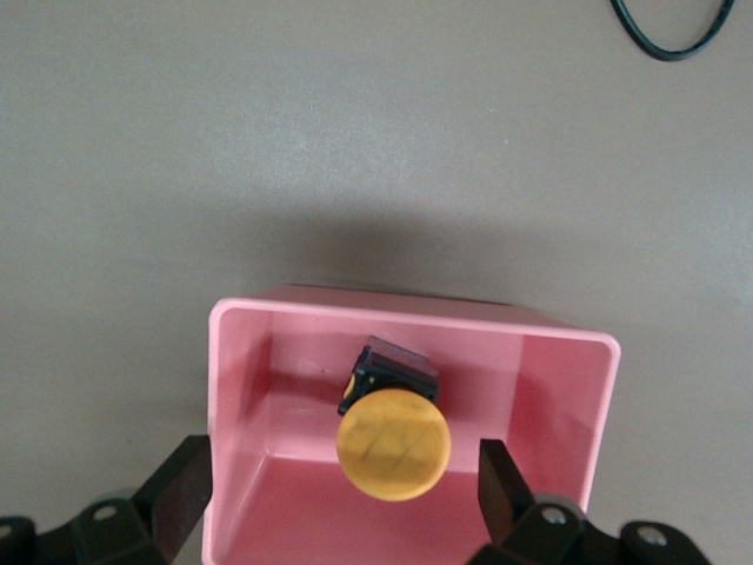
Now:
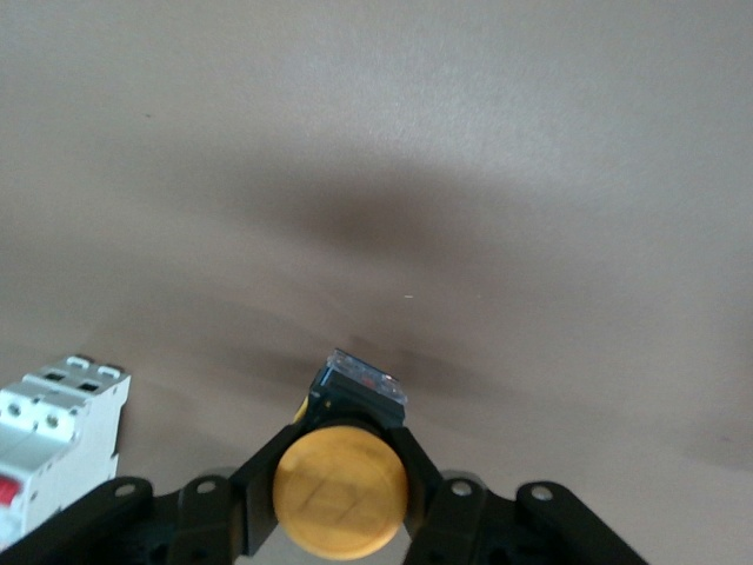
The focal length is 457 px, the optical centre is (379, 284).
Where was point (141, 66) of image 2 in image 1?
out of view
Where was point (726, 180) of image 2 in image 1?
[15, 211]
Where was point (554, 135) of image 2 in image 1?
out of view
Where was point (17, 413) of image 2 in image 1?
out of view
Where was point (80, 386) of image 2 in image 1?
out of view
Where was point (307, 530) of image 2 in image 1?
moved
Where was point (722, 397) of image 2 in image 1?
[101, 412]
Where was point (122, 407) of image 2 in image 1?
out of view
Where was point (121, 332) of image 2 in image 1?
out of view
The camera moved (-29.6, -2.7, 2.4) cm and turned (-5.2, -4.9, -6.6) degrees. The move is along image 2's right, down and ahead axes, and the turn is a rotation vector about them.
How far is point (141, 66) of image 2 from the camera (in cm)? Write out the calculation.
In image 1: out of view, so can't triangulate
Estimated depth ≈ 19.8 cm
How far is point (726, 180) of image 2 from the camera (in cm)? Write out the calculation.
In image 1: (15, 211)
Lens distortion: small
Without the rotation = (15, 211) rotated by (5.2, 4.9, 6.6) degrees = (80, 136)
Disparity in x = 80 − 726 = -646 px
Pixels from centre = 80 − 379 = -299 px
Depth = (focal length × move right − pixels from centre × move ahead) ÷ disparity = (457 × (-29.6) − (-299) × 2.4) ÷ (-646) = (-13527.2 − (-717.6)) ÷ (-646) = -12809.6 ÷ (-646) = 19.8 cm
